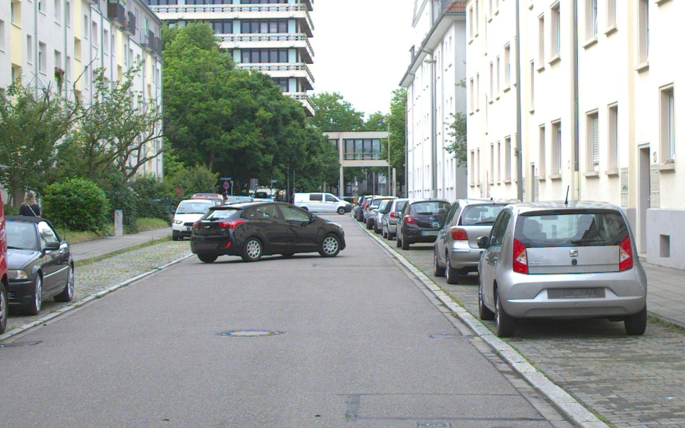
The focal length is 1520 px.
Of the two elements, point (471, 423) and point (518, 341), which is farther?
point (518, 341)

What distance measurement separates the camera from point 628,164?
33.3 m

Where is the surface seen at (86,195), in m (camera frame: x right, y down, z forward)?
(-8.83, -0.64, 52.50)

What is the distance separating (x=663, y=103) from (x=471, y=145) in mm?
42896

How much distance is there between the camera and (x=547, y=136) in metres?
43.7

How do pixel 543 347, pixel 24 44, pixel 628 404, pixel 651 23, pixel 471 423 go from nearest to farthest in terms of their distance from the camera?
1. pixel 471 423
2. pixel 628 404
3. pixel 543 347
4. pixel 651 23
5. pixel 24 44

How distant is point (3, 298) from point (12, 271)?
541 mm

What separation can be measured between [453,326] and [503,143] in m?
40.6

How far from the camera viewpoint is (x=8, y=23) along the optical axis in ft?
197

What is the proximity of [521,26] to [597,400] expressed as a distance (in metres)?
39.6

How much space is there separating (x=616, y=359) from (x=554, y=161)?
28.9 m

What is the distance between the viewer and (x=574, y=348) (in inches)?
610

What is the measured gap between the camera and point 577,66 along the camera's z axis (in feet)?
126

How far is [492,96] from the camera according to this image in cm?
6323

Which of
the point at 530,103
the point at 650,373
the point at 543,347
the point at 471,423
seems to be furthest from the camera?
the point at 530,103

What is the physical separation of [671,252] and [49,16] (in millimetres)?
45713

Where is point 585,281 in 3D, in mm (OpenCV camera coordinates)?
(2584, 712, 16085)

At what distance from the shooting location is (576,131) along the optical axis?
38.6m

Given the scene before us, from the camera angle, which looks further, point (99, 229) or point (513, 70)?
point (513, 70)

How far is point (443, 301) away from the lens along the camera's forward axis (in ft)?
73.7

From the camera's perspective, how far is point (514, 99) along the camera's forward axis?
5242 centimetres

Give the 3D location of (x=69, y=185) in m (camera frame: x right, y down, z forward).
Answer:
(-9.50, -0.99, 52.90)
